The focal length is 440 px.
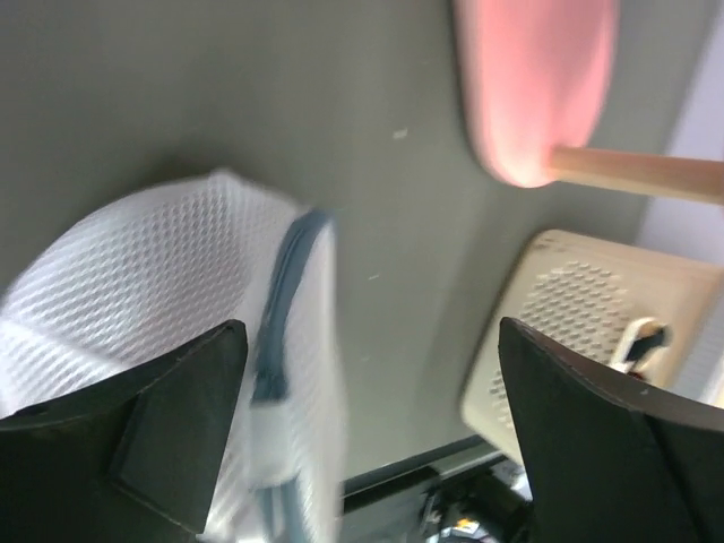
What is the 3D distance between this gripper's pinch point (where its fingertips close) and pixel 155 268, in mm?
103

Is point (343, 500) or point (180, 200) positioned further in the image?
point (343, 500)

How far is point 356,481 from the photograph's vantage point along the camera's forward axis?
416mm

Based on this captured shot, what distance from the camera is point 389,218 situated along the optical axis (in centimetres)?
33.2

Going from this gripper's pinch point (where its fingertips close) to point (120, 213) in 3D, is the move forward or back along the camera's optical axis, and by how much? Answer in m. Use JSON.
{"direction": "forward", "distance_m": 0.039}

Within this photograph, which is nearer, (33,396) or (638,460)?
(638,460)

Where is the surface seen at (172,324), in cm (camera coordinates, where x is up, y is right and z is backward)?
(-2.2, -8.3, -18.7)

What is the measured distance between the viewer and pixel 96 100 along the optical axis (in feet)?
0.646

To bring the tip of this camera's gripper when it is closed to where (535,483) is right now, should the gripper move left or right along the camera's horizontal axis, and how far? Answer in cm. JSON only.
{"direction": "right", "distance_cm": 4.3}

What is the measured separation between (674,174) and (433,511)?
16.79 inches

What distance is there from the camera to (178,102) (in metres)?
0.218

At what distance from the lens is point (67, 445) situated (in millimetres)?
63

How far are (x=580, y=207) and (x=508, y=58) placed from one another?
258 mm

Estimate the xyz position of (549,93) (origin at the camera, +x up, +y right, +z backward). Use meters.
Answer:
(0.147, 0.149, -0.361)

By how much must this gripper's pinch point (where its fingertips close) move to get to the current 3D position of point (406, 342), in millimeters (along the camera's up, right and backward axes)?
(-43, 34, -244)

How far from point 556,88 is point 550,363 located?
33.2 cm

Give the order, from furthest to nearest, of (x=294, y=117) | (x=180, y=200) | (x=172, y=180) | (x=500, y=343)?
(x=294, y=117) → (x=172, y=180) → (x=180, y=200) → (x=500, y=343)

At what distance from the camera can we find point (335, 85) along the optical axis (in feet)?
0.881

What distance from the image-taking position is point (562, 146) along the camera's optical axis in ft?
1.272

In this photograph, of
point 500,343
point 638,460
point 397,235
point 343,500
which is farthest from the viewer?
point 343,500

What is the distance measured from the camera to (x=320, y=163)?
0.919 feet

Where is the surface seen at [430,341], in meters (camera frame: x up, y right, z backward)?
(-0.064, 0.059, -0.415)

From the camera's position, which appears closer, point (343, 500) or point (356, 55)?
point (356, 55)

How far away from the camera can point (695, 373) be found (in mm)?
319

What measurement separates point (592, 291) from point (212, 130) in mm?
343

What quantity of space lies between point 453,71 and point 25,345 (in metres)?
0.305

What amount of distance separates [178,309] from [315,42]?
16.8 centimetres
